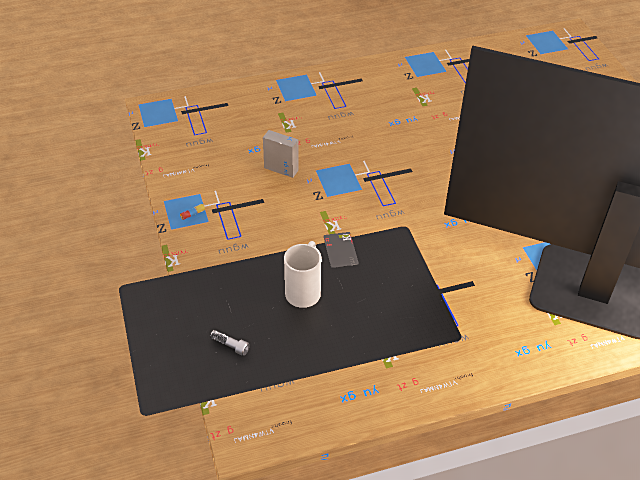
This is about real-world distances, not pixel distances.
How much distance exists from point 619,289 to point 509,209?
0.886ft

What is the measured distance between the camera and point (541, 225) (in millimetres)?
1554

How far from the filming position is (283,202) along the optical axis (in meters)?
1.78

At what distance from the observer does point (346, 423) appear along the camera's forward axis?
1.43 m

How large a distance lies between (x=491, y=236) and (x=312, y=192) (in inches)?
14.72

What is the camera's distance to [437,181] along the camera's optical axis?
1.82 m

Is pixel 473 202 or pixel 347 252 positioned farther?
pixel 347 252

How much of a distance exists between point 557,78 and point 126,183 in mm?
1933

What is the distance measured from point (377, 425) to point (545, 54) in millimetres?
1127

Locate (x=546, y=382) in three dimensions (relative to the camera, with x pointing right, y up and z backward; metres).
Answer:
(0.388, -0.244, -1.490)

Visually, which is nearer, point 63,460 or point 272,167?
point 272,167

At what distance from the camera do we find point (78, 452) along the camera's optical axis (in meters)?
2.29

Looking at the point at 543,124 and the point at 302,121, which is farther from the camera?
the point at 302,121

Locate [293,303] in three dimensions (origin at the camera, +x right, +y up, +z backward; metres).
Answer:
(-0.048, -0.116, -1.592)

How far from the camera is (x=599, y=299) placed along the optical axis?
1.59m

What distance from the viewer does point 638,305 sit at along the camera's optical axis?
1.59 metres

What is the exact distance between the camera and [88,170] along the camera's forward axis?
9.881 feet
